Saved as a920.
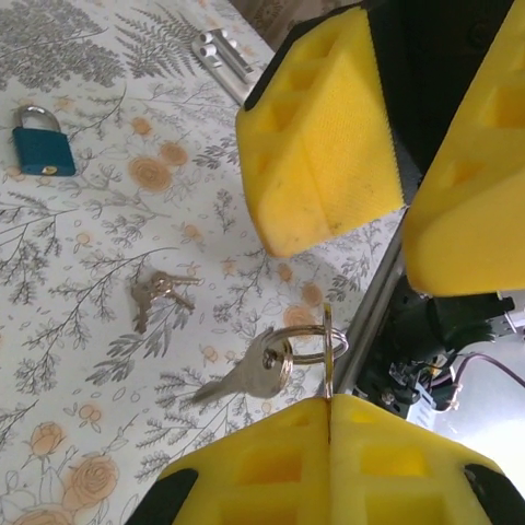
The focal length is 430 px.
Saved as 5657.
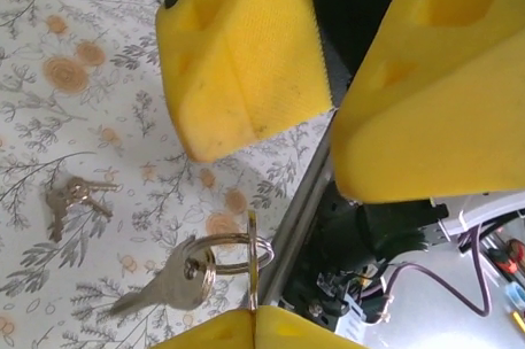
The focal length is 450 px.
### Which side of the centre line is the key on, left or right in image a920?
Left

